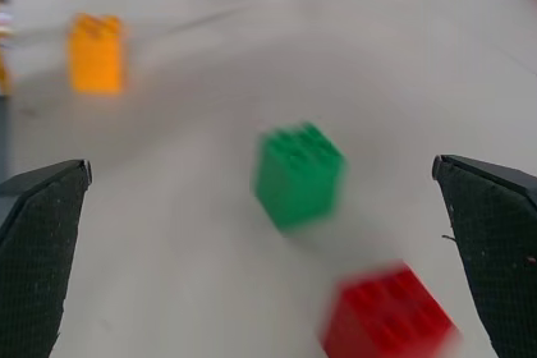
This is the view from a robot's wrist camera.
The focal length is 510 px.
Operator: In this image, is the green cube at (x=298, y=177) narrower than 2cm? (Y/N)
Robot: N.
